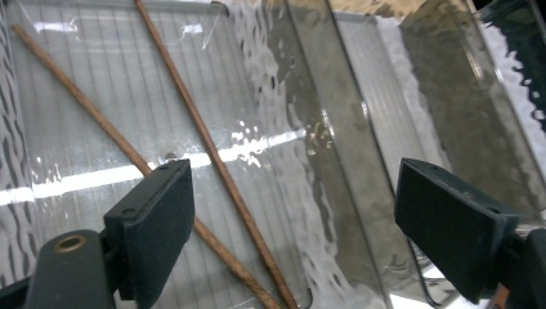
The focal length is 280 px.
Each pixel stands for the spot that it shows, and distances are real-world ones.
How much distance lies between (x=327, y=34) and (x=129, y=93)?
13.9 cm

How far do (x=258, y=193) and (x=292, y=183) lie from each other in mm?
28

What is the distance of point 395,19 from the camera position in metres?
0.325

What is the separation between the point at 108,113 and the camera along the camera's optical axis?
179 mm

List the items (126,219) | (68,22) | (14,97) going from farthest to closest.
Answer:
1. (68,22)
2. (14,97)
3. (126,219)

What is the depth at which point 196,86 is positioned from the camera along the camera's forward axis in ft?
0.685

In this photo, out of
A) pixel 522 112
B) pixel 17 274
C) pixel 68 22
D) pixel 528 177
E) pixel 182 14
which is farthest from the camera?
pixel 522 112

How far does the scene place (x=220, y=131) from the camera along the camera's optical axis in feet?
0.680

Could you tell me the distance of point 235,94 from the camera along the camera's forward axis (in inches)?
8.70

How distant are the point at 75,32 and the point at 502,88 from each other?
348 millimetres

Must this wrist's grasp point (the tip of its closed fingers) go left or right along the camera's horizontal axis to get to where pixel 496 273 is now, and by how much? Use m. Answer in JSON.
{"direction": "right", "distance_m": 0.044}

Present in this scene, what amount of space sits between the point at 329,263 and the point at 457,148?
194 millimetres

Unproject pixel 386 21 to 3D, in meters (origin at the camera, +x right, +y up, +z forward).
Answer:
(0.134, 0.157, 0.327)

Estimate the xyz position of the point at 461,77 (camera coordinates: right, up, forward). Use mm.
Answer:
(182, 74, 268)

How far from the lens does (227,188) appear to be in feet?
0.649

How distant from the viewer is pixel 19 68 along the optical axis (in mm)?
165

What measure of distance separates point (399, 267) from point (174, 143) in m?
0.163

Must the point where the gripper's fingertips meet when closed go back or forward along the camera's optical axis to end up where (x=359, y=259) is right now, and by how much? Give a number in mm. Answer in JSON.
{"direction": "forward", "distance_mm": 38}

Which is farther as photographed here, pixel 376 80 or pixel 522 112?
pixel 522 112

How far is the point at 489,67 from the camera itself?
258 millimetres

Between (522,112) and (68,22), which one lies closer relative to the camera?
(68,22)

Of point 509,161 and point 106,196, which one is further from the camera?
point 509,161

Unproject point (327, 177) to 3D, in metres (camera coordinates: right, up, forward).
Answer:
(0.032, -0.013, 0.163)

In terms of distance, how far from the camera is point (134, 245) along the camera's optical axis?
63 millimetres

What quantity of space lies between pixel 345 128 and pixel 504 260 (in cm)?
12.9

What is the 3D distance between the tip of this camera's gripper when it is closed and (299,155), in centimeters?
7.2

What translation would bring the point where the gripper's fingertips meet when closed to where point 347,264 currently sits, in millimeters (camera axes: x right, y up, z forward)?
(34, -57, 49)
